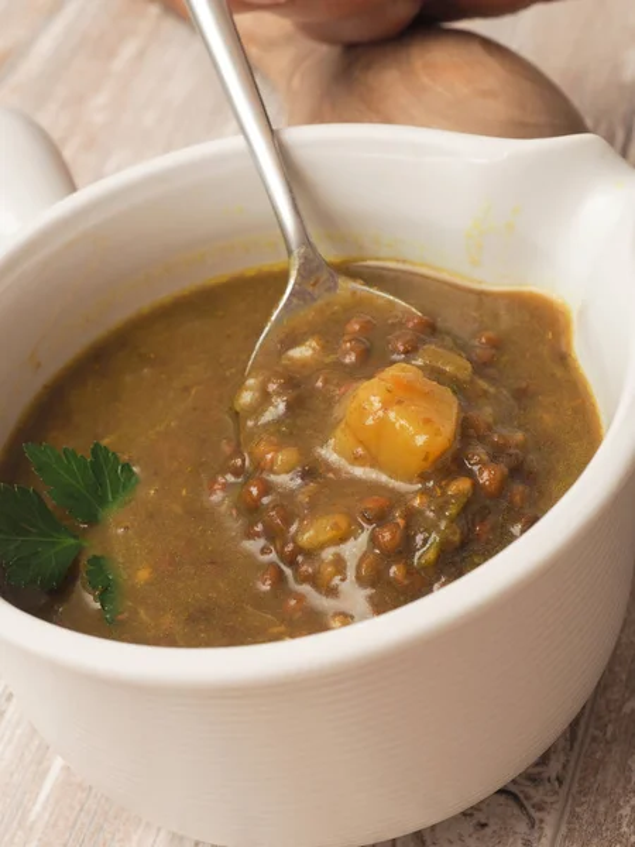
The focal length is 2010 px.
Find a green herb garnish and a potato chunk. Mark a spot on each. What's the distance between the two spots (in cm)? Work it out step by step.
Green herb garnish: pixel (83, 479), depth: about 42.1 cm
Potato chunk: pixel (397, 424), depth: about 39.8 cm
Difference in the image plane: about 6.6 cm
Depth difference = 42.1 - 39.8 = 2.3 cm
Total distance = sqrt(difference in the image plane^2 + depth difference^2) = sqrt(6.6^2 + 2.3^2) = 7.0 cm
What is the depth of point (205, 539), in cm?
40.9
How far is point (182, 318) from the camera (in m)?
0.472
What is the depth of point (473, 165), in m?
0.440
